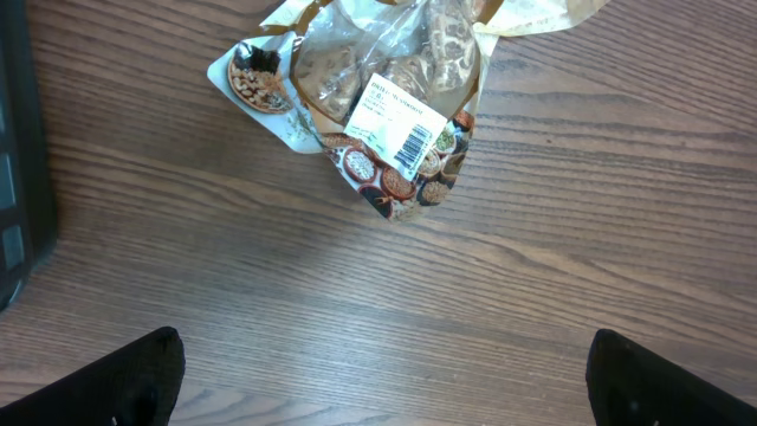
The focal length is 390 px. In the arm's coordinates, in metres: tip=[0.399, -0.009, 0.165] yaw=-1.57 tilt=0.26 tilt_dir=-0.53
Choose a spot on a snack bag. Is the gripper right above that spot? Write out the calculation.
Snack bag: pixel (356, 76)
Going straight down, the gripper lands at: (345, 203)
Error right in the image ≈ 0.005 m
Error up in the image ≈ 0.078 m
Image right, in the arm's axes = (cos(yaw), sin(yaw)) = (cos(-1.57), sin(-1.57)) = (0.001, -1.000)
Image up, in the arm's axes = (-sin(yaw), cos(yaw)) = (1.000, 0.001)
Move = error right × image right + error up × image up = 0.005 × (0.001, -1.000) + 0.078 × (1.000, 0.001) = (0.078, -0.005) m
Goal = tip + move = (0.399, -0.009) + (0.078, -0.005) = (0.477, -0.014) m
Length of the move = √(0.078² + (-0.005)²) = 0.078 m
Lined up (within 0.02 m)? 0.078 ≥ 0.02, so no
